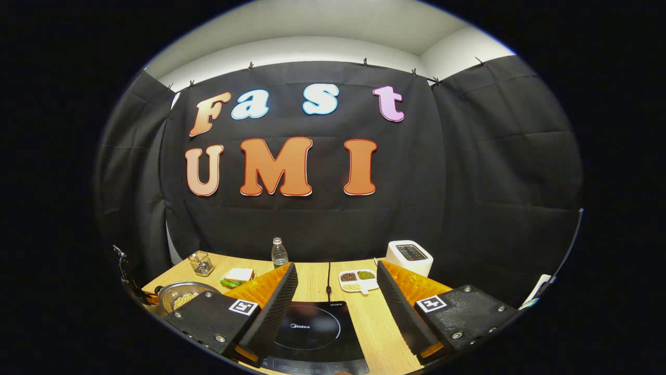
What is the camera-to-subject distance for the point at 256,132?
0.727 m

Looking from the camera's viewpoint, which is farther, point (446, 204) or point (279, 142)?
point (446, 204)

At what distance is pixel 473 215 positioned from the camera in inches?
27.18

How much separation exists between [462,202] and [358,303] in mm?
831

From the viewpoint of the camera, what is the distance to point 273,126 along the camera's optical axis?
736 mm

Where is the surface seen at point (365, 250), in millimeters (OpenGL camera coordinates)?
(175, -373, -859)

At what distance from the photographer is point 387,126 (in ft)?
2.656

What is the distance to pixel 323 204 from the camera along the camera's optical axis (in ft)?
2.665

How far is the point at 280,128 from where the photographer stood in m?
0.741

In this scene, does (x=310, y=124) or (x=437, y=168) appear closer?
(x=310, y=124)

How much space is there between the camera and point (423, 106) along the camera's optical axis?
82.0 centimetres

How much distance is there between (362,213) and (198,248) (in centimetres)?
112.0

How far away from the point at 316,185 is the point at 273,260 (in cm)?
43.5

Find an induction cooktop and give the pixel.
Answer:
(312,333)

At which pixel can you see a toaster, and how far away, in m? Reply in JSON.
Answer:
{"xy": [409, 257], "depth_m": 0.476}

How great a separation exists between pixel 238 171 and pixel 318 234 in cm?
55.3

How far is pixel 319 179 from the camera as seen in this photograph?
79.5 centimetres

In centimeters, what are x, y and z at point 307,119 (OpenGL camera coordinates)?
(-13.2, 41.4, -75.4)

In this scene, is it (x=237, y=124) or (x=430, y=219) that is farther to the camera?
(x=430, y=219)
